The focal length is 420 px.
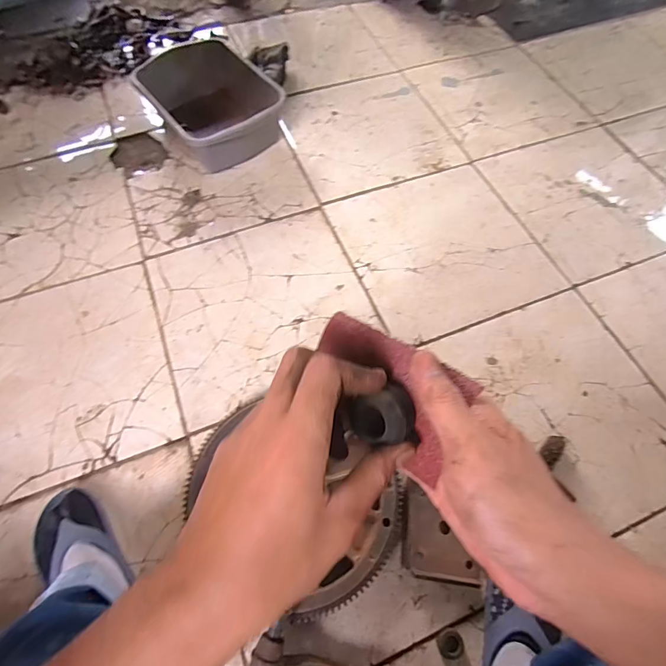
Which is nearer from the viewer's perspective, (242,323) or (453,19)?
(242,323)

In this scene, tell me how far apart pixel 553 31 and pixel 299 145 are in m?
0.944

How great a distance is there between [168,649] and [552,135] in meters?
1.288

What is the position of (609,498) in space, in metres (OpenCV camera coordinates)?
(0.443, 0.266, 0.667)

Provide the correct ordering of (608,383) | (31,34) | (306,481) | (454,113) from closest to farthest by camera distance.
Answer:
1. (306,481)
2. (608,383)
3. (454,113)
4. (31,34)

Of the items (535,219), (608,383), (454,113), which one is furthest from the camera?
(454,113)

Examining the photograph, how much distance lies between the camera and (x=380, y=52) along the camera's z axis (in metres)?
1.228

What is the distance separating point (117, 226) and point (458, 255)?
0.747 metres

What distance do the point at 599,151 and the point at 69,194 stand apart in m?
1.305

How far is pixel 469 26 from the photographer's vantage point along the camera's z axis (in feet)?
4.239

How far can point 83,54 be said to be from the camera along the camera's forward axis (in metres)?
1.123

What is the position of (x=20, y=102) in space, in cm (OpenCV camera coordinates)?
(-82.7, -61.1, 110.0)

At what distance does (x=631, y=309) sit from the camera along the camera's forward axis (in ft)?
2.745

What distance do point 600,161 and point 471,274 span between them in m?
0.519

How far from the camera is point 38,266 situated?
0.873 meters

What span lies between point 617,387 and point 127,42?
1506mm

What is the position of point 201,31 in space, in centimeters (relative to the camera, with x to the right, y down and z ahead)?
(-38.8, -88.7, 122.4)

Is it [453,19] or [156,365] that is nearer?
[156,365]

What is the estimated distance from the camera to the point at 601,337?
0.807 meters

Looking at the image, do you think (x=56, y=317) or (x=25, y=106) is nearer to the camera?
(x=56, y=317)

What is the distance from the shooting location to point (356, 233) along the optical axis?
910 millimetres

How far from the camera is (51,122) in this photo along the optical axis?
1072 mm

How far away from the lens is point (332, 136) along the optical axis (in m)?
1.043
